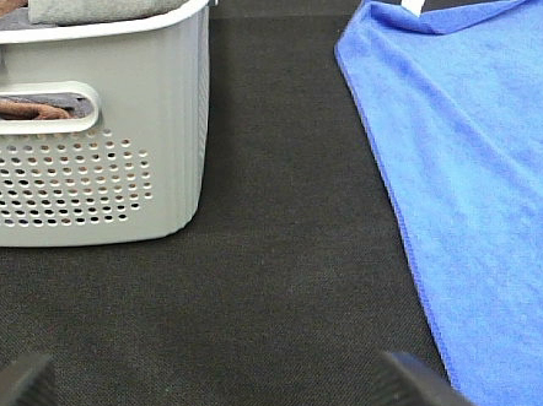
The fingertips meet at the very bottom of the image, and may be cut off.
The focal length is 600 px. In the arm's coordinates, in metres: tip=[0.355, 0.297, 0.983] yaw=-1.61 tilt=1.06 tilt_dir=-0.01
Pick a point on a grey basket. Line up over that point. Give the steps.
Grey basket: pixel (32, 142)
Spot straight below the gripper: below the image
Gap right in the image ≈ -0.121 m
Gap up in the image ≈ 0.248 m
Image right, in the arm's axes = (cos(yaw), sin(yaw)) = (cos(-1.61), sin(-1.61)) = (-0.039, -0.999)
Image up, in the arm's axes = (-sin(yaw), cos(yaw)) = (0.999, -0.039)
Move = gap right × image right + gap up × image up = -0.121 × (-0.039, -0.999) + 0.248 × (0.999, -0.039) = (0.252, 0.111) m
Target = tip + move = (0.355, 0.297) + (0.252, 0.111) = (0.607, 0.408) m
Distance to move = √(0.252² + 0.111²) = 0.275 m
Already lined up (within 0.02 m)? 0.275 ≥ 0.02, so no
